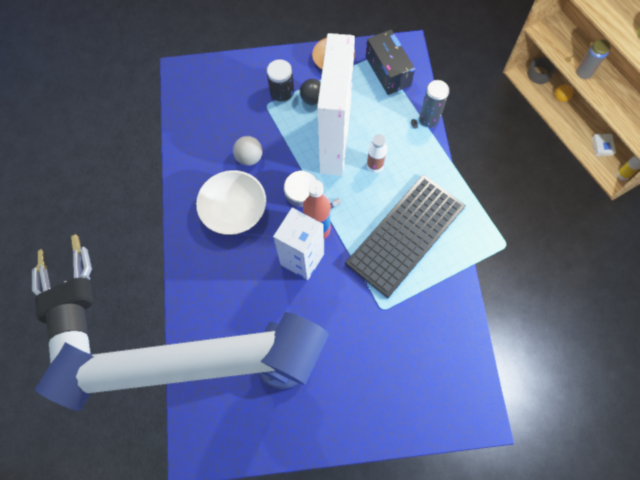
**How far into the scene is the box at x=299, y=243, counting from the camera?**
roughly 1.2m

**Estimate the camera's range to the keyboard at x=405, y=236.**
roughly 1.3m

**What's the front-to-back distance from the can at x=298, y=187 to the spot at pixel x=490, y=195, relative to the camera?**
roughly 0.9m

